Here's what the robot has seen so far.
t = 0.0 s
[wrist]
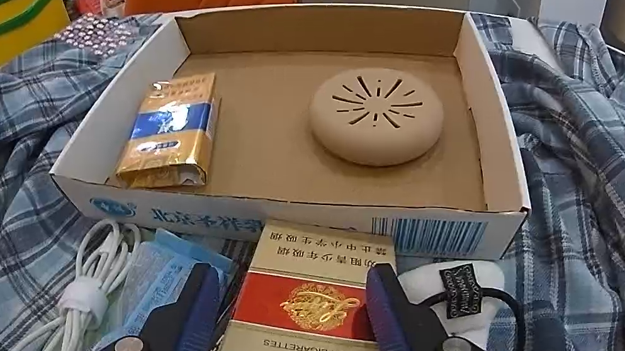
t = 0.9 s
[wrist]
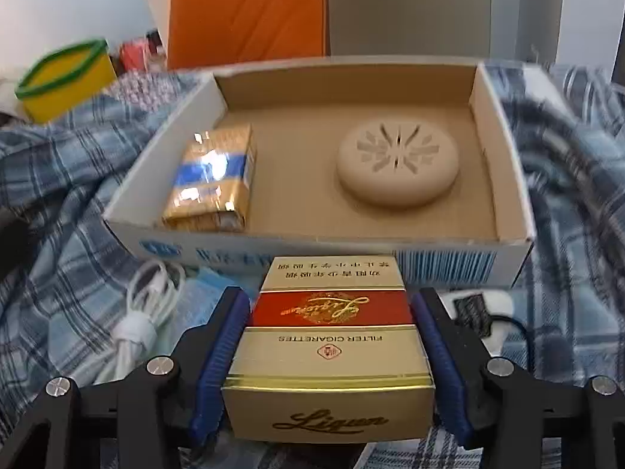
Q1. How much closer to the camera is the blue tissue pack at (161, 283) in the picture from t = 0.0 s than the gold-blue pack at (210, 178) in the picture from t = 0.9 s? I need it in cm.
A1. 9.4 centimetres

